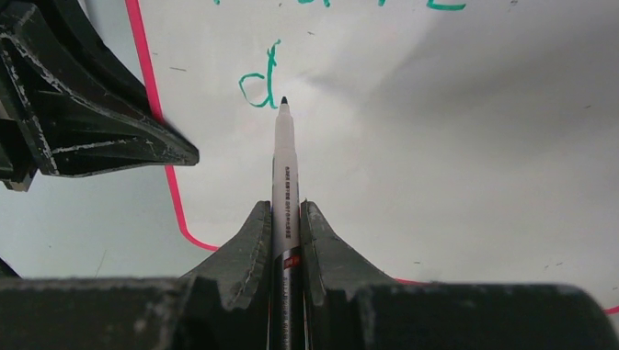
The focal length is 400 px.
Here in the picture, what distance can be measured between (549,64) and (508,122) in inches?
1.33

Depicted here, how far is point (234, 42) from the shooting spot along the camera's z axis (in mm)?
185

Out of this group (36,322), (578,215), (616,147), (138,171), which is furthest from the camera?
(138,171)

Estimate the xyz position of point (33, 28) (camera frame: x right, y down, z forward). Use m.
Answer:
(-0.119, -0.063, 0.162)

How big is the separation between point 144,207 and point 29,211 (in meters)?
0.111

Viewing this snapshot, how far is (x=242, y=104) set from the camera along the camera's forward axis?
21.4 cm

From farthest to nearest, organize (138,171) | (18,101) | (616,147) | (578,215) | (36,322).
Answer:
(138,171), (578,215), (616,147), (18,101), (36,322)

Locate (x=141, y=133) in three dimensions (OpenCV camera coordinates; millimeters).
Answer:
(-98, -24, 223)

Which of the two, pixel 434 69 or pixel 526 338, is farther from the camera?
pixel 434 69

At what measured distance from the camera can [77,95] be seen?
0.186 m

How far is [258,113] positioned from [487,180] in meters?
0.136

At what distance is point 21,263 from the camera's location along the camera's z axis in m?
0.355

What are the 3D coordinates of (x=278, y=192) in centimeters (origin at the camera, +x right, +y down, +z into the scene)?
(-1.2, 0.6, 14.5)

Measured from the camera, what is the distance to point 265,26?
17.7 cm

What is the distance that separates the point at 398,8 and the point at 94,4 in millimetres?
317

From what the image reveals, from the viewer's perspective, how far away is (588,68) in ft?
0.577

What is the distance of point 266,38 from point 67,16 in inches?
3.99

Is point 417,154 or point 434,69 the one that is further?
point 417,154

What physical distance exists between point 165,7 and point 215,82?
44mm

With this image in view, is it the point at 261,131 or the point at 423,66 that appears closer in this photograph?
the point at 423,66

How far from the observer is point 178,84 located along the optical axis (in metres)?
0.209

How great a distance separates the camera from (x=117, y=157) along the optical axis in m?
0.235

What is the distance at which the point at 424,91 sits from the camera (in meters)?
0.193
